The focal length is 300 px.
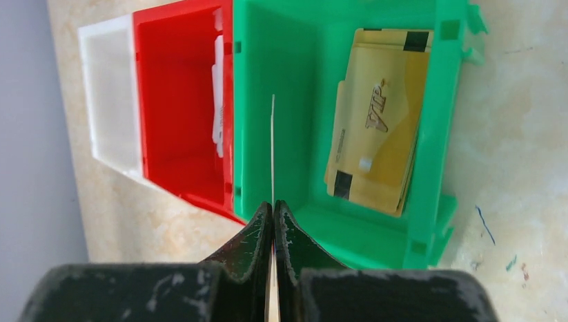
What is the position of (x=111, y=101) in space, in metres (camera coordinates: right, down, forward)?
(-0.198, -0.068, 0.339)

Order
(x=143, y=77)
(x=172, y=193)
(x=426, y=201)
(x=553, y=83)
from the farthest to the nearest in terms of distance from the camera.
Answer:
(x=172, y=193)
(x=143, y=77)
(x=553, y=83)
(x=426, y=201)

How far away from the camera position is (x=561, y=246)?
0.524 feet

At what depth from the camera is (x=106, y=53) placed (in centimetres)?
32.0

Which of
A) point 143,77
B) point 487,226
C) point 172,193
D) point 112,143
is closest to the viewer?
point 487,226

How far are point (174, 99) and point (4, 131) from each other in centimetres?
54.6

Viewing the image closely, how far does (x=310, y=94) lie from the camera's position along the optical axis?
0.220m

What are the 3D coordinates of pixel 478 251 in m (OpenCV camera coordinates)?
(0.121, 0.057, 0.184)

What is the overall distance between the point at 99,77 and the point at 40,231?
52.0 cm

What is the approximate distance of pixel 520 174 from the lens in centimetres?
16.5

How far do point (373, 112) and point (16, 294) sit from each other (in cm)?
82.4

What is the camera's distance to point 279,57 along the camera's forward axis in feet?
0.616

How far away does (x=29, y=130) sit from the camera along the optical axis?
0.605 meters

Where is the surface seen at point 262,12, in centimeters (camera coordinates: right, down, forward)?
(-1.2, -8.5, 17.1)

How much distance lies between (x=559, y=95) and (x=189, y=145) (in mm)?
269

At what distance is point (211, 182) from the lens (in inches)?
12.10

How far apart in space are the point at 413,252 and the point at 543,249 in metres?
0.095

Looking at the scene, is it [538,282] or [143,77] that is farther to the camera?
[143,77]

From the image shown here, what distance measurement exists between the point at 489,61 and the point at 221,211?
0.719 ft

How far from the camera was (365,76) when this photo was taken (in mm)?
197

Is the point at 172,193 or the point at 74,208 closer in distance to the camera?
the point at 172,193

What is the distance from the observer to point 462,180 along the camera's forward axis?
184 millimetres

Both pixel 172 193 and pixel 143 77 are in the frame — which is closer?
pixel 143 77
